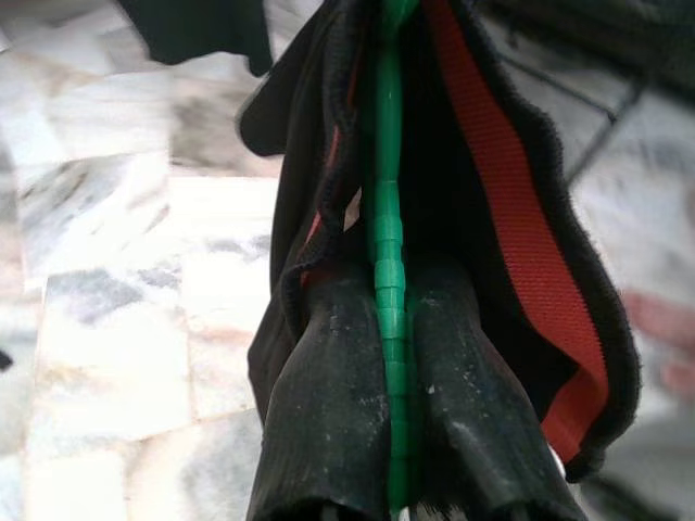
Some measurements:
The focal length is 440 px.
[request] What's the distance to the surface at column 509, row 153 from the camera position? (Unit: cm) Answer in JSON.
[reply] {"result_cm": 7.0}
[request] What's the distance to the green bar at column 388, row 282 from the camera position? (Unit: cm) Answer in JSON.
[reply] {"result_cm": 7.7}
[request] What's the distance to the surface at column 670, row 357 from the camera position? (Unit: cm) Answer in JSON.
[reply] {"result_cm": 84.8}
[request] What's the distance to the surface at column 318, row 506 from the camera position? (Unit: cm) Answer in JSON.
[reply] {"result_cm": 6.1}
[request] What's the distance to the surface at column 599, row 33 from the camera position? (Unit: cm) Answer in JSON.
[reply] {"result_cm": 92.0}
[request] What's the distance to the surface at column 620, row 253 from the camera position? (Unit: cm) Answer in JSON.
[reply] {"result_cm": 96.2}
